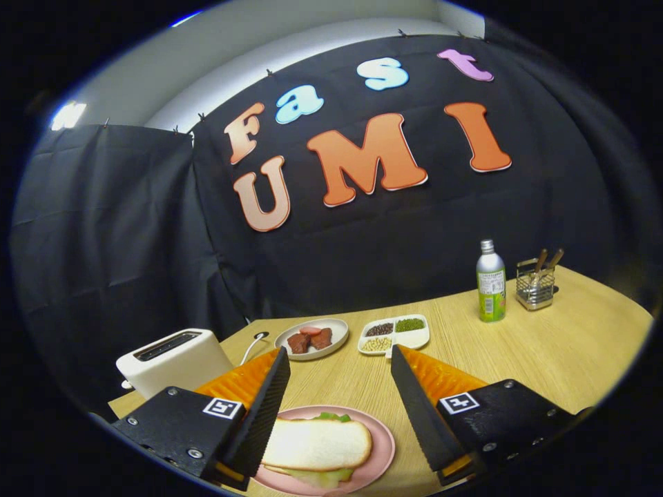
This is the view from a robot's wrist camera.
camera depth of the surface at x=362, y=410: 251 mm
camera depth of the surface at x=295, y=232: 884 mm
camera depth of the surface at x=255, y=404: 70 mm
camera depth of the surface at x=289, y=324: 724 mm
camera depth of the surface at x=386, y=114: 653 mm
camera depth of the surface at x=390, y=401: 256 mm
